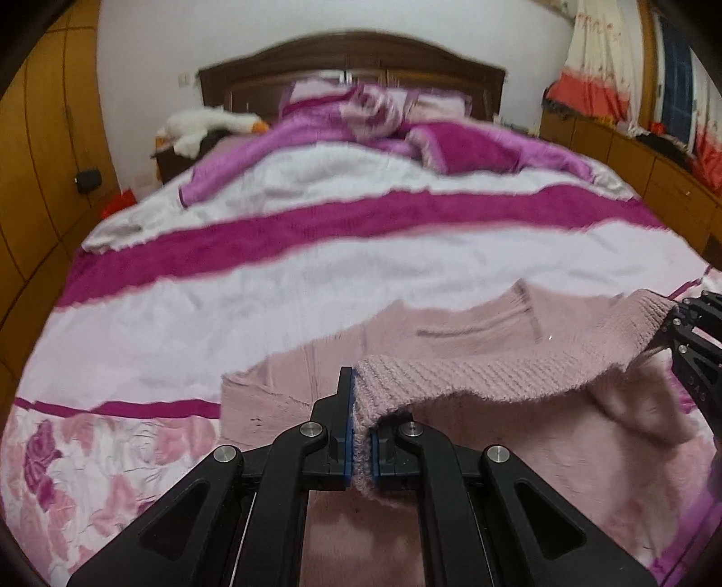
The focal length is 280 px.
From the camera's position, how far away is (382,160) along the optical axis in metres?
0.550

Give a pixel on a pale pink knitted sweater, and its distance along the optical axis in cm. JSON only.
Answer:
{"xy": [496, 375], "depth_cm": 11.2}

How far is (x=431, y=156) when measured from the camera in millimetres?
560

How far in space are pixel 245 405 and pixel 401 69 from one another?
194.7 cm

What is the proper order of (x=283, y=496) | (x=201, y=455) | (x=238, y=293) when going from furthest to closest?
(x=238, y=293)
(x=201, y=455)
(x=283, y=496)

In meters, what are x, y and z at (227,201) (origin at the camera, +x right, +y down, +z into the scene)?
(-0.258, -0.197, 0.467)

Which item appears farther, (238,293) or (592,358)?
(238,293)

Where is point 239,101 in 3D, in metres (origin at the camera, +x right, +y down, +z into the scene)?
(-0.747, -1.234, 1.251)

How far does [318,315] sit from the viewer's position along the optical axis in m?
0.262

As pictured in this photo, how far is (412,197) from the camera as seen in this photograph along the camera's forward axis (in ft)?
1.487

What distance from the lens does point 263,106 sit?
130.3cm

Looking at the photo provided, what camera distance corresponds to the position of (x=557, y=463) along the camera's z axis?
0.470 feet

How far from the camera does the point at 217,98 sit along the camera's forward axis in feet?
4.040

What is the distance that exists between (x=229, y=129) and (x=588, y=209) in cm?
168.6

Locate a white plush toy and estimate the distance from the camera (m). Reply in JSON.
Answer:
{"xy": [207, 126], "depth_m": 1.194}

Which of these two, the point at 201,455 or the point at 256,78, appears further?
the point at 256,78

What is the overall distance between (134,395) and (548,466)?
35.2 centimetres

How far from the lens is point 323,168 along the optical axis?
0.502m

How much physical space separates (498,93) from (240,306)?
224.6 cm

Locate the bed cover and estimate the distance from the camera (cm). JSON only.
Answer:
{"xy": [316, 289], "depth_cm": 28.6}
